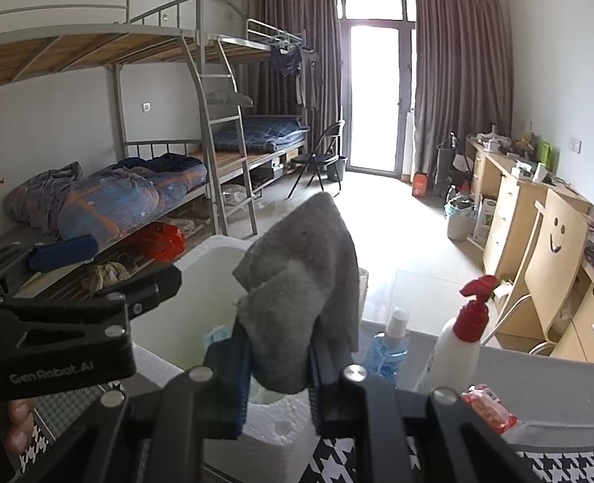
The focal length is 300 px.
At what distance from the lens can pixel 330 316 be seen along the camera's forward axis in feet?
0.37

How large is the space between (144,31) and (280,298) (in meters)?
1.70

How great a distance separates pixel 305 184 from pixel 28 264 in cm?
320.6

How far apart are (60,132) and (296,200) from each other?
7.202 feet

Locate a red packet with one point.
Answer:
[488,405]

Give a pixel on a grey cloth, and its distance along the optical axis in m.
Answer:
(302, 289), 0.110 m

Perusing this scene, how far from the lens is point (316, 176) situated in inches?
133.73

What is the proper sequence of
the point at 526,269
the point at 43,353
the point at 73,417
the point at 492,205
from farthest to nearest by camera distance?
the point at 492,205
the point at 526,269
the point at 73,417
the point at 43,353

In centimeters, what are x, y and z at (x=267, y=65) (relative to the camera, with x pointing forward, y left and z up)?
(338.7, 35.6, 228.4)

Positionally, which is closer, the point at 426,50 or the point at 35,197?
the point at 35,197

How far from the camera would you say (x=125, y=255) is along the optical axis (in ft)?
5.35

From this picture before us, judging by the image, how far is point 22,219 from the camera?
131.0 cm

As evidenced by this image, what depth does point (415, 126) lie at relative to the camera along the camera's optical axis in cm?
310.3

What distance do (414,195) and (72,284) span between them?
10.534ft

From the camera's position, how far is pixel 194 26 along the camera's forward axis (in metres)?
2.43

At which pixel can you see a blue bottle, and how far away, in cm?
[389, 347], 27.2 cm

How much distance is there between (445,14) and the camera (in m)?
2.32

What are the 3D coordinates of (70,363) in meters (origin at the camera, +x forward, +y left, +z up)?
(0.074, 0.077, -0.043)

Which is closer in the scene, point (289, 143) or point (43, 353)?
point (43, 353)

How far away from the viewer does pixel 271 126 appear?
325.1cm
